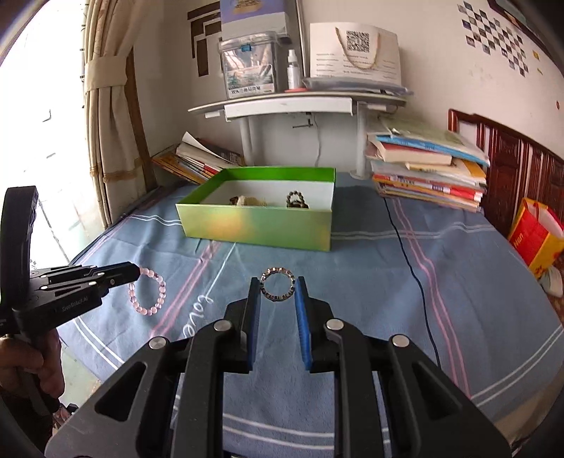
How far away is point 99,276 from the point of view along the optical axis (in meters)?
0.140

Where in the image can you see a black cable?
[409,261]

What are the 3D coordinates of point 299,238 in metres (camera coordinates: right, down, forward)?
(0.031, 0.015, 0.333)

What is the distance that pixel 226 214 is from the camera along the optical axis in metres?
0.344

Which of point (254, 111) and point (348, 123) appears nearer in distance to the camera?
point (254, 111)

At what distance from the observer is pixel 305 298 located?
0.097 meters

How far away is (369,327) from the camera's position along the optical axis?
21.3cm

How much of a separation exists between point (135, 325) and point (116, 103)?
532 millimetres

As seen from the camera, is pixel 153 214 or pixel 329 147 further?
pixel 329 147

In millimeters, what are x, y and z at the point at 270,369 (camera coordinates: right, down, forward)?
(-9, 142, 185)

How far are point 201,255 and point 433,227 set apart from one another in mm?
441

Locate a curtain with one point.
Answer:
(106, 106)

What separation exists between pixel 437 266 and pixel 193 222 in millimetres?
422

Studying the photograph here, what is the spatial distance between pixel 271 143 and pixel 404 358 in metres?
0.709

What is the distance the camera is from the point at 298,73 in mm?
438

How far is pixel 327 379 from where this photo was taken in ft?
0.555

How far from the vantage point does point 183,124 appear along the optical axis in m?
0.682

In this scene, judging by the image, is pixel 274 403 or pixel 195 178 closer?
pixel 274 403

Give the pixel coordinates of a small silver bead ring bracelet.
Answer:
[277, 289]

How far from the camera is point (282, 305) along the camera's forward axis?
0.256 m
